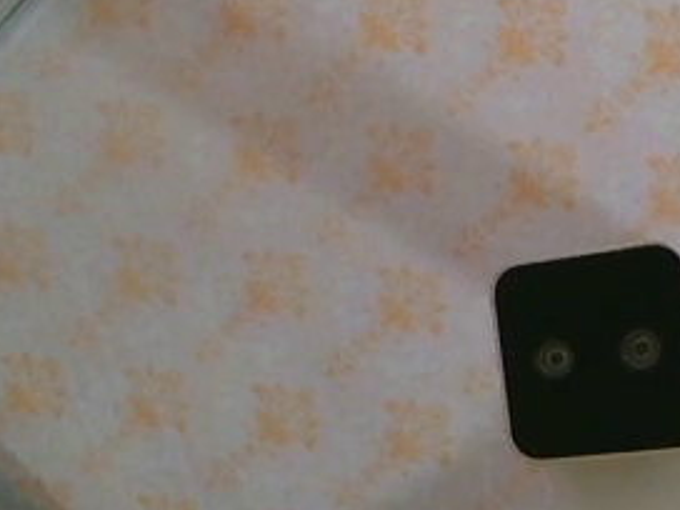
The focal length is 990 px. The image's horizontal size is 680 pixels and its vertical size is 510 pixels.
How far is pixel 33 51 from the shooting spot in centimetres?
71.3

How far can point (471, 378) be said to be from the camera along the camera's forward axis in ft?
2.198

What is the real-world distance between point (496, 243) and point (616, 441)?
46.8 cm

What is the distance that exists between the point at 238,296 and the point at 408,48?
20.8cm

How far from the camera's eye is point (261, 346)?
2.311 feet

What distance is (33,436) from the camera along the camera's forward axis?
75.9 cm

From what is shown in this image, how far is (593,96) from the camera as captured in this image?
622 mm

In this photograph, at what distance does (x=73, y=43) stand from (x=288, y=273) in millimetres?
215

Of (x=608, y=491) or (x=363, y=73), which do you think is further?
(x=363, y=73)

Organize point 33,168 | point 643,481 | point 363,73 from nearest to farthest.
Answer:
point 643,481 → point 363,73 → point 33,168

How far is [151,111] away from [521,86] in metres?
0.254

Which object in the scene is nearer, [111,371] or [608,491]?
[608,491]

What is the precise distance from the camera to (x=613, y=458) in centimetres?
19.4

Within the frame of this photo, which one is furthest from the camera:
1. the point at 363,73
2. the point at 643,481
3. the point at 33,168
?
the point at 33,168

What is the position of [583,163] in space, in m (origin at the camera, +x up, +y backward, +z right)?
(0.060, -0.630, 0.160)

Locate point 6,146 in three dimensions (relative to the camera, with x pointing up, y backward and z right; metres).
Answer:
(0.076, -0.729, -0.230)

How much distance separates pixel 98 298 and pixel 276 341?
0.132 metres

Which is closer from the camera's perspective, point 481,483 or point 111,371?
point 481,483

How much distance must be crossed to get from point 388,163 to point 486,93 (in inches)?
3.16

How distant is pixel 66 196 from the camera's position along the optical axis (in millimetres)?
724

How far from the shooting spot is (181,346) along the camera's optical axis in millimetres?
719

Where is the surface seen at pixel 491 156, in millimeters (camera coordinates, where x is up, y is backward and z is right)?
(65, -645, 101)

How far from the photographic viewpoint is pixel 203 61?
2.245ft
